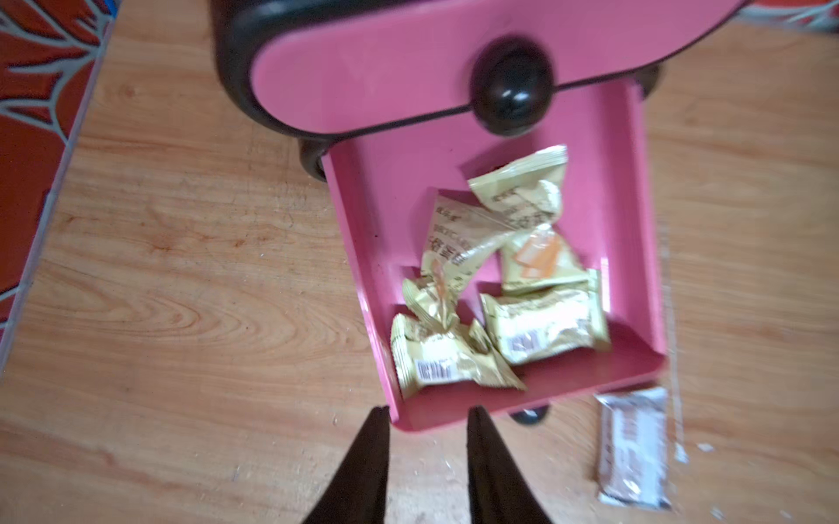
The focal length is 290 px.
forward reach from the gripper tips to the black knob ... 0.056 m.
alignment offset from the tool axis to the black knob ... 0.031 m right and 0.090 m up.
